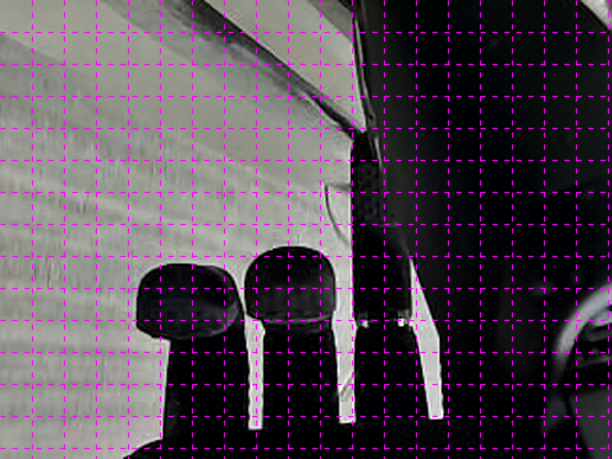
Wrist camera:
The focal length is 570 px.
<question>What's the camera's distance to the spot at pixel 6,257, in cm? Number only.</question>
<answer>64.3</answer>
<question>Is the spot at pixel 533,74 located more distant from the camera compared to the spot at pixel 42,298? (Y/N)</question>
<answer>N</answer>
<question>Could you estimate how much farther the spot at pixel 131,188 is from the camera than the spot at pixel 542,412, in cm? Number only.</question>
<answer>69.6</answer>
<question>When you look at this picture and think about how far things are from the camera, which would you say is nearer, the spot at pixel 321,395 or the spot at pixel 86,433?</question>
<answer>spot at pixel 321,395</answer>
